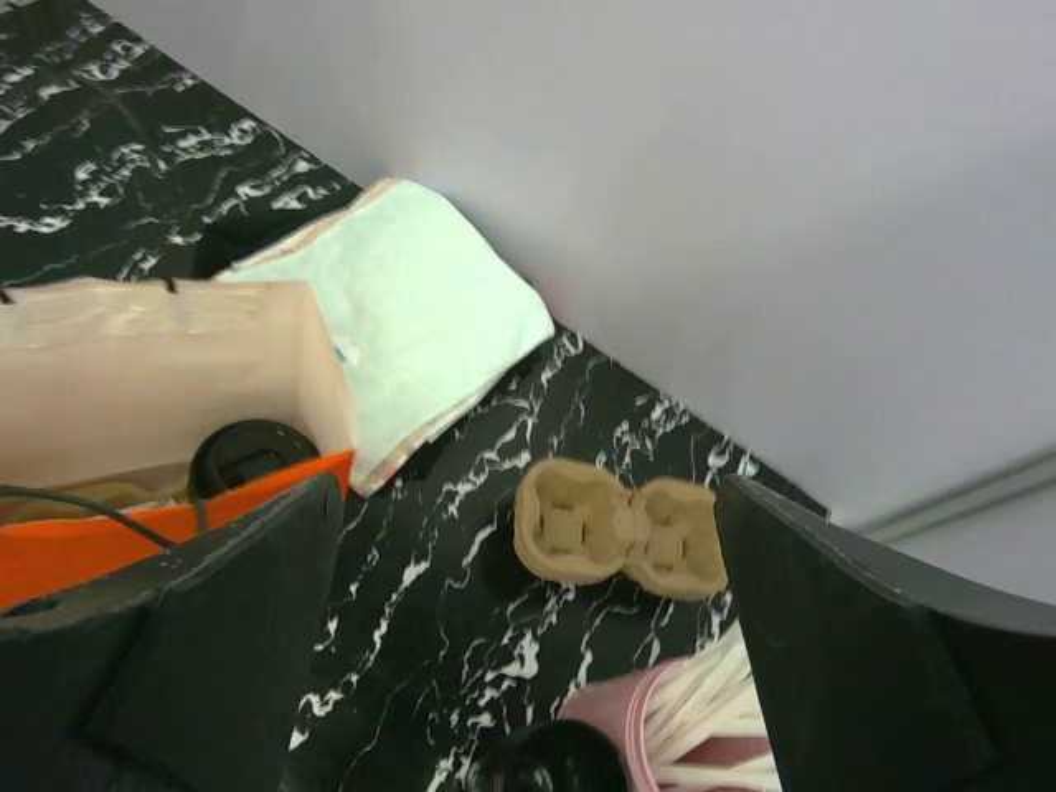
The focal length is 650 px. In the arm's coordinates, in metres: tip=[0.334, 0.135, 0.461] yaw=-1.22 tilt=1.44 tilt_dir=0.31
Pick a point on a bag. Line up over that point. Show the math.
Bag: at (119, 372)
Where the gripper would land: (332, 714)
Error right in the image ≈ -0.170 m
Error up in the image ≈ 0.159 m
Image right, in the arm's axes = (cos(yaw), sin(yaw)) = (cos(-1.22), sin(-1.22)) = (0.344, -0.939)
Image up, in the arm's axes = (-sin(yaw), cos(yaw)) = (0.939, 0.344)
Move = error right * image right + error up * image up = -0.170 * (0.344, -0.939) + 0.159 * (0.939, 0.344) = (0.091, 0.214) m
New position = tip + move = (0.334, 0.135) + (0.091, 0.214) = (0.425, 0.349) m
Distance to move = sqrt(0.091^2 + 0.214^2) = 0.233 m
Already lined up (within 0.02 m)? 0.233 >= 0.02, so no
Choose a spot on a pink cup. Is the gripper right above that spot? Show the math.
Pink cup: at (611, 705)
Where the gripper would land: (332, 714)
Error right in the image ≈ 0.187 m
Error up in the image ≈ 0.003 m
Image right, in the arm's axes = (cos(yaw), sin(yaw)) = (cos(-1.22), sin(-1.22)) = (0.344, -0.939)
Image up, in the arm's axes = (-sin(yaw), cos(yaw)) = (0.939, 0.344)
Move = error right * image right + error up * image up = 0.187 * (0.344, -0.939) + 0.003 * (0.939, 0.344) = (0.067, -0.175) m
New position = tip + move = (0.334, 0.135) + (0.067, -0.175) = (0.401, -0.040) m
Distance to move = sqrt(0.067^2 + (-0.175)^2) = 0.187 m
Lined up (within 0.02 m)? 0.187 >= 0.02, so no
